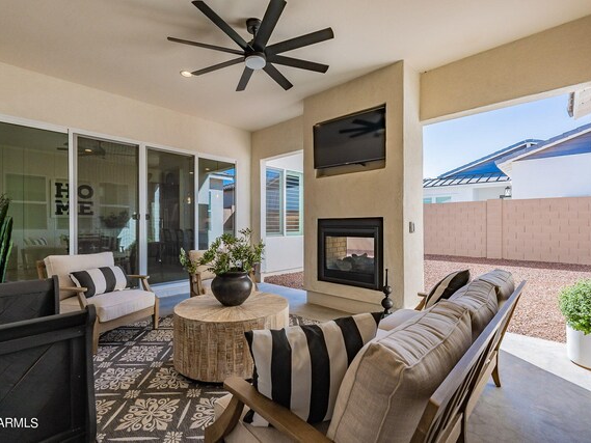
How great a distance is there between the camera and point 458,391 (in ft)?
2.95

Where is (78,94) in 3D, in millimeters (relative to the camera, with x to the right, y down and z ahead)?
(-2771, -1616, 3909)

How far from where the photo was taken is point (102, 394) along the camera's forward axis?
2049mm

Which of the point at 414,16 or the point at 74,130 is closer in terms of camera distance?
the point at 414,16

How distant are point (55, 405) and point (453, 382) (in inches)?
50.4

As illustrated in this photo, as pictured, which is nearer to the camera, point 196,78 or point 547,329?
point 547,329

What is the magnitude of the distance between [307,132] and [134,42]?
231 cm

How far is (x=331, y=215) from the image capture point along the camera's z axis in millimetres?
4124

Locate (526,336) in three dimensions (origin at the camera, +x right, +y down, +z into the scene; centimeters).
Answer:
(226, 113, 299)

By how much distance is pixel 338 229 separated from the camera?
4.08m

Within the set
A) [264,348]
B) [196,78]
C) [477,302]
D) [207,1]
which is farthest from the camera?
[196,78]

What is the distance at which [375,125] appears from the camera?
12.1ft

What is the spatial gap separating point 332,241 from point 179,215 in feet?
8.34

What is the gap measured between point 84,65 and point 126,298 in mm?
2622

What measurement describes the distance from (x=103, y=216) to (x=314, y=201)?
9.56 feet

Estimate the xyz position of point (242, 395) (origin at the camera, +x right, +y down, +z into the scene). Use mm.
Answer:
(-179, 589, 1032)

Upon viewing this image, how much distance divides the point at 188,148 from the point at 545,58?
4630mm

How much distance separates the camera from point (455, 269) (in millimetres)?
6225

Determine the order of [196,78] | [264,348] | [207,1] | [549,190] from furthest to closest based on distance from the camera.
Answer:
[549,190], [196,78], [207,1], [264,348]

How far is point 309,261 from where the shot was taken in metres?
4.39

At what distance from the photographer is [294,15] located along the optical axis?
8.40 feet

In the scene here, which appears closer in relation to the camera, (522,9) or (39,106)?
(522,9)

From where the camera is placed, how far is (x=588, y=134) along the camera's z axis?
7.11 m
